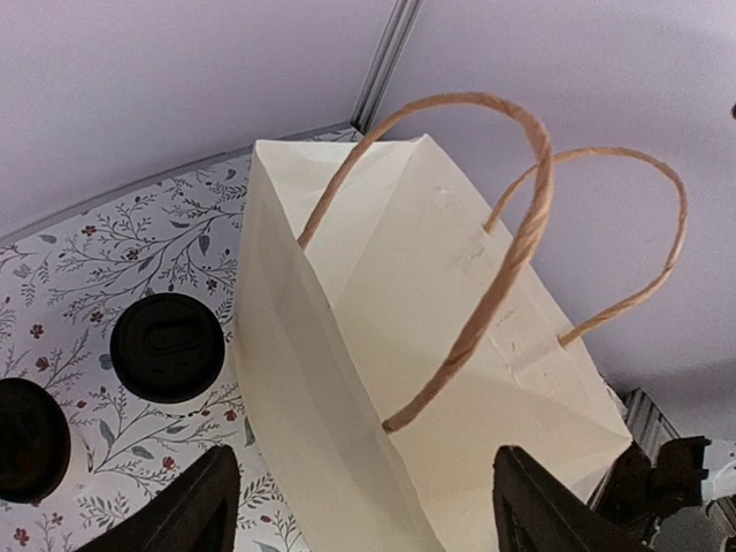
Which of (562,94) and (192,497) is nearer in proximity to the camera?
(192,497)

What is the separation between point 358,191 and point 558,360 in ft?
0.516

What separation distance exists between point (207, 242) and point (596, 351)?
0.644 metres

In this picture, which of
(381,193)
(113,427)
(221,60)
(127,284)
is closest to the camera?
(381,193)

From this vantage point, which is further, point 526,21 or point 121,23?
point 526,21

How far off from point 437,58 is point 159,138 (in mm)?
460

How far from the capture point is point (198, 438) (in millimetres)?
323

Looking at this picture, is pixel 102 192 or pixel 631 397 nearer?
pixel 102 192

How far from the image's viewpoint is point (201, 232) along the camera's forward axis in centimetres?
46.1

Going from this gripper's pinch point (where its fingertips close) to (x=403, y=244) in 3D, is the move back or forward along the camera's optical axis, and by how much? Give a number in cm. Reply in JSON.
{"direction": "forward", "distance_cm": 17.7}

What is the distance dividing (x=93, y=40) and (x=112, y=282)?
10.59 inches

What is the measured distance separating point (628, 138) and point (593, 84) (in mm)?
88

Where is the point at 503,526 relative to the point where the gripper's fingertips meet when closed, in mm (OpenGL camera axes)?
(35, -14, 11)

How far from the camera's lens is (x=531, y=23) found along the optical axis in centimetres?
45.4

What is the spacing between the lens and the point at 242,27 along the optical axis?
0.418 m

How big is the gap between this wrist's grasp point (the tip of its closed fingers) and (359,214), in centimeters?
19.5

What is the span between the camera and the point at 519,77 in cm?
50.8

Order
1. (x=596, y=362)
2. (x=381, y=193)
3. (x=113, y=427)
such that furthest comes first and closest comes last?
(x=596, y=362), (x=113, y=427), (x=381, y=193)

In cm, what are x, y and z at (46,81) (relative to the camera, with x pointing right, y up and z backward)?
(-33.6, 20.0, -28.5)

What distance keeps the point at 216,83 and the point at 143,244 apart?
0.767 ft

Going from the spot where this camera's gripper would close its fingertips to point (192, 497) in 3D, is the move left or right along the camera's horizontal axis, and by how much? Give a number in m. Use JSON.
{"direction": "left", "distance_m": 0.036}

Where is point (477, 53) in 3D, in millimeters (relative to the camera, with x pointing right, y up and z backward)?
(178, 342, -537)

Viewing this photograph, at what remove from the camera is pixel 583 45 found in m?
0.417

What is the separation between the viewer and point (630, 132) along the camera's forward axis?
0.424m

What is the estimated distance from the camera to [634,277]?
1.641 feet

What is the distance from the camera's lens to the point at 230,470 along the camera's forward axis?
89mm

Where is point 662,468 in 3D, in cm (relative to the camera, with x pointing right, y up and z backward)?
(35.9, -23.9, -33.5)
